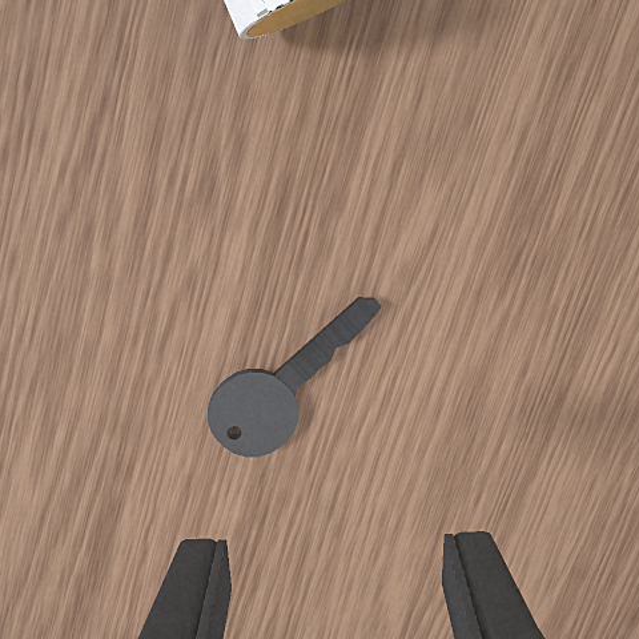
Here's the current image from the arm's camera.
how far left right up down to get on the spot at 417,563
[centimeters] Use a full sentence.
The horizontal and vertical correction to target the spot at 417,563 is 2.7 centimetres right and 6.4 centimetres down.
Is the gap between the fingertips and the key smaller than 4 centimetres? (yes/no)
no
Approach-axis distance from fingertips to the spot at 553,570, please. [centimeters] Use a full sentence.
The along-axis distance from the fingertips to the spot at 553,570 works out to 7.4 centimetres.
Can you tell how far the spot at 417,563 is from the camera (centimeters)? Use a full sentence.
Seen from the camera, the spot at 417,563 lies at a depth of 19.4 centimetres.
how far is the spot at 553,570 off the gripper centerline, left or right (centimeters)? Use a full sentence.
Measured sideways from the fingers, the position of the spot at 553,570 is 7.1 centimetres right.
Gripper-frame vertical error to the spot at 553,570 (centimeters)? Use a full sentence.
Measured in the wrist cam image, the spot at 553,570's vertical distance from the end effector's aim line is 7.2 centimetres down.
